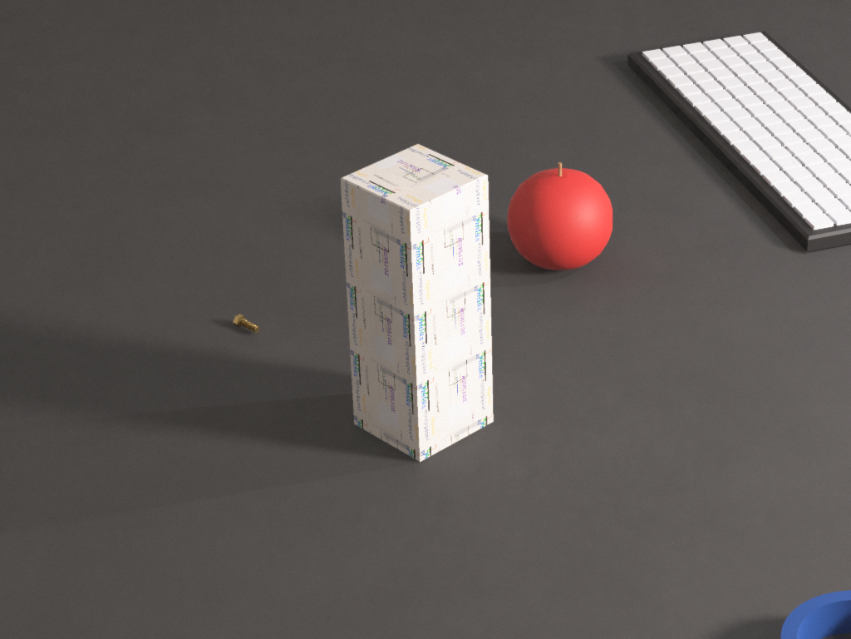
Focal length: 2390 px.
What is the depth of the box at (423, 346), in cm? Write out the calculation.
Actual size ≈ 20.2 cm
Edge pixels: (412, 147), (429, 456)
Size in the image = √((429 - 412)² + (456 - 147)²) = 309 px
Depth = focal length · actual size / size in the image = 2390 · 20.2 / 309 = 156.2 cm
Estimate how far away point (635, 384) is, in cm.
163.6
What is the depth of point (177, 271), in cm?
179.3
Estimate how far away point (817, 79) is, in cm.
201.3
